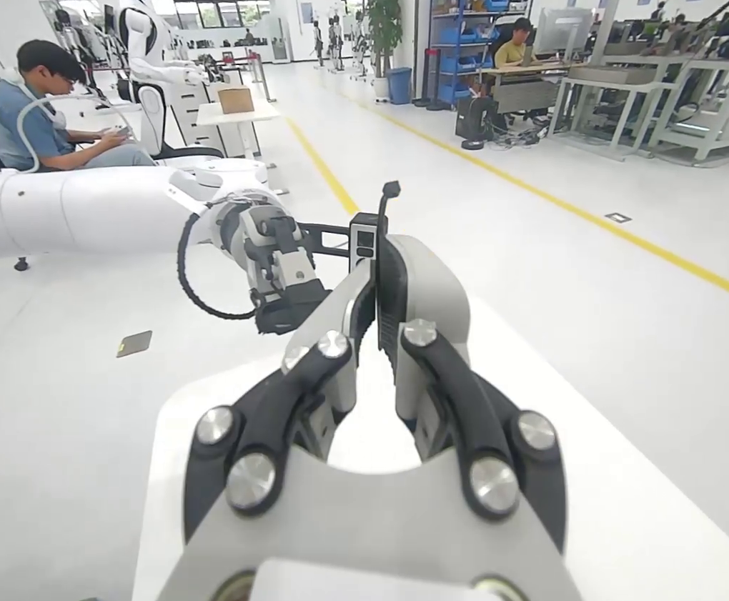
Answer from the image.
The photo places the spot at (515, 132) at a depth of three hundred forty-three centimetres.
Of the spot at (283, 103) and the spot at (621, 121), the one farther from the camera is the spot at (283, 103).
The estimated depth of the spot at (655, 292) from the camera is one hundred fifty-nine centimetres.
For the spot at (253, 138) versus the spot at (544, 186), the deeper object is the spot at (253, 138).
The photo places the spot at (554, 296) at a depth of one hundred sixty-two centimetres.
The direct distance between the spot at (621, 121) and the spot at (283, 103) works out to four hundred seventy-seven centimetres.
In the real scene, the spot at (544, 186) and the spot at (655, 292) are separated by one hundred thirty-one centimetres, point to point.
